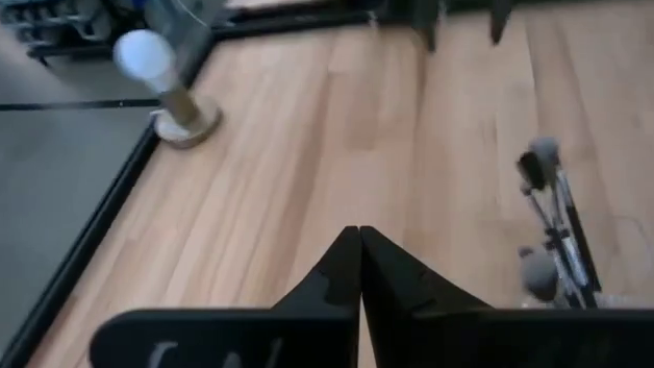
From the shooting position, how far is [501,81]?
421mm

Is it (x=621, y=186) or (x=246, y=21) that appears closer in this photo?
(x=621, y=186)

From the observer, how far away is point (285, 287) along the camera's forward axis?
1.121ft

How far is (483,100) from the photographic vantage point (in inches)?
16.21

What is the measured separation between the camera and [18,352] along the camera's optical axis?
366mm

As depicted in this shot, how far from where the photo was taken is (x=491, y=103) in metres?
0.41

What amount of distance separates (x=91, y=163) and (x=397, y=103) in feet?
7.10

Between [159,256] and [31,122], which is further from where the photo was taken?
[31,122]

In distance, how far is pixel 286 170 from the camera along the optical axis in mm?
428

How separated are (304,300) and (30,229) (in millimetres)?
2367

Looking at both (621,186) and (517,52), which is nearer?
(621,186)

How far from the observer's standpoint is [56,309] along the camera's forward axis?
1.304ft

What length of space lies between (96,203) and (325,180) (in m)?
0.32

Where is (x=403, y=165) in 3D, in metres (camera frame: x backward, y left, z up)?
(-0.388, -0.088, 0.022)

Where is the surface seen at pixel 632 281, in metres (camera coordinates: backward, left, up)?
(-0.269, -0.249, -0.080)

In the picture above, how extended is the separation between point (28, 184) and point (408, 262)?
2681mm

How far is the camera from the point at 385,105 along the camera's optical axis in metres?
0.45
